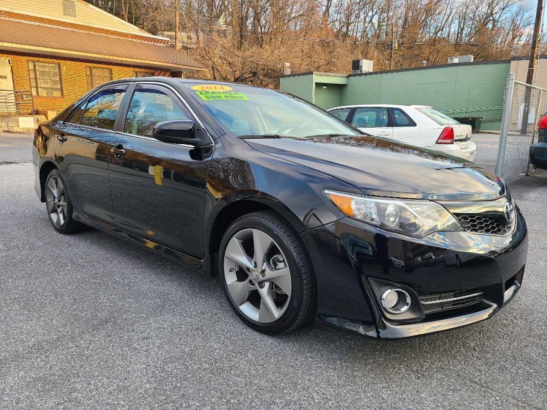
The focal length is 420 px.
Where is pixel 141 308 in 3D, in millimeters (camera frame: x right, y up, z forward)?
(-865, -681, 2727)

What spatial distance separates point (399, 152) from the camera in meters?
2.72

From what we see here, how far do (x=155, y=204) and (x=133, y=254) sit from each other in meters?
0.99

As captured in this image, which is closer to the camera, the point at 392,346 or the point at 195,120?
the point at 392,346

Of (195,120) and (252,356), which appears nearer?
(252,356)

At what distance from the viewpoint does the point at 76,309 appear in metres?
2.71

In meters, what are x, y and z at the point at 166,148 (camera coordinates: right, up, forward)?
(-0.74, 0.39, 2.88)

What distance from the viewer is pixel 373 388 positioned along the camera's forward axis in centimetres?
196

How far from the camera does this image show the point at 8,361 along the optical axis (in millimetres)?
2129

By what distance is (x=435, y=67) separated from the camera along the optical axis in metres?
26.0

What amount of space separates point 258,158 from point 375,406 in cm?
139

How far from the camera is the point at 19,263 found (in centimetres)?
348

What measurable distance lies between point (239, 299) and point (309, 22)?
41.2 metres

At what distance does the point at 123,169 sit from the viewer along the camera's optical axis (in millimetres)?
3174

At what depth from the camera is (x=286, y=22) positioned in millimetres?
39000

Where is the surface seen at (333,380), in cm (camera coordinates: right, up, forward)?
(29, -85, 202)

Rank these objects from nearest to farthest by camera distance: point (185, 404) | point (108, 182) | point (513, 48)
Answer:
point (185, 404)
point (108, 182)
point (513, 48)

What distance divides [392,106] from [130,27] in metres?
19.7

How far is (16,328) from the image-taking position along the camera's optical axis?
2.46 meters

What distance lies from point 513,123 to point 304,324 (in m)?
6.34

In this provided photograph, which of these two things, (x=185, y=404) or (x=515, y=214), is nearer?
(x=185, y=404)

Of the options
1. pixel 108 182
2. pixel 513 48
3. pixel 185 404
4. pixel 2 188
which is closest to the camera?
pixel 185 404

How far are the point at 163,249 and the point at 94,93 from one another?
1.90 metres
